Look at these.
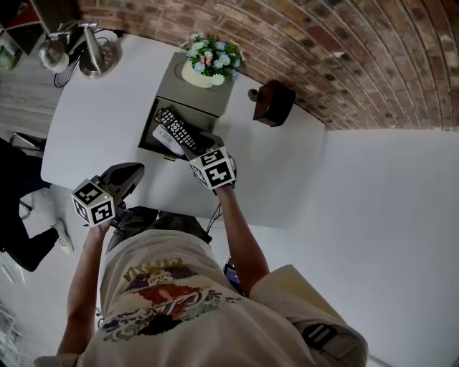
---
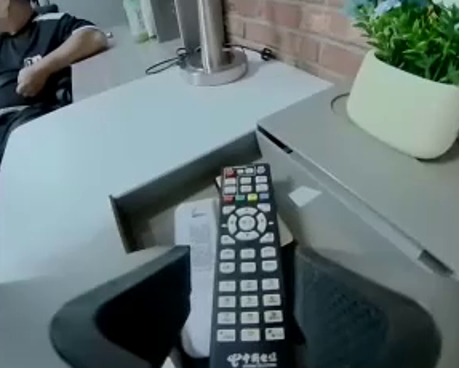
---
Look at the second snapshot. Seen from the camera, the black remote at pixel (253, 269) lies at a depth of seven inches.
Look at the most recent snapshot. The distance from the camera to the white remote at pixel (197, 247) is eight inches.
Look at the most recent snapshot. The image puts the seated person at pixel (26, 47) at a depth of twenty-eight inches.
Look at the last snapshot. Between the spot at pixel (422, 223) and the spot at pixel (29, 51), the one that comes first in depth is the spot at pixel (422, 223).
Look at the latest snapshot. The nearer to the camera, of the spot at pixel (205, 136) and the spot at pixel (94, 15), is the spot at pixel (205, 136).
